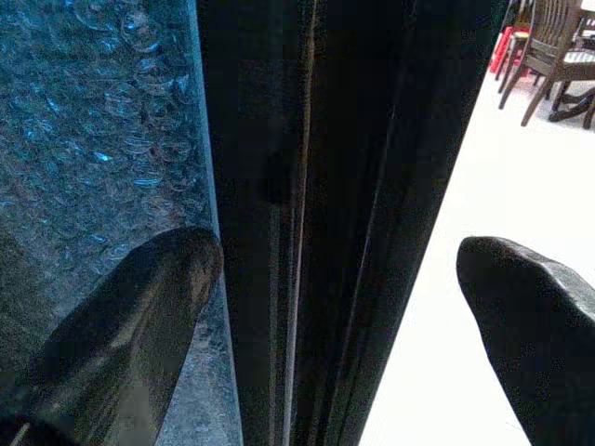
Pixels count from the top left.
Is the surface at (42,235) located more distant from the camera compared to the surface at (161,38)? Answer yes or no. Yes
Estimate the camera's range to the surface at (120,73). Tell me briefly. 81 mm from the camera.
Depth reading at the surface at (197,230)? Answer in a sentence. It's roughly 88 mm from the lens.
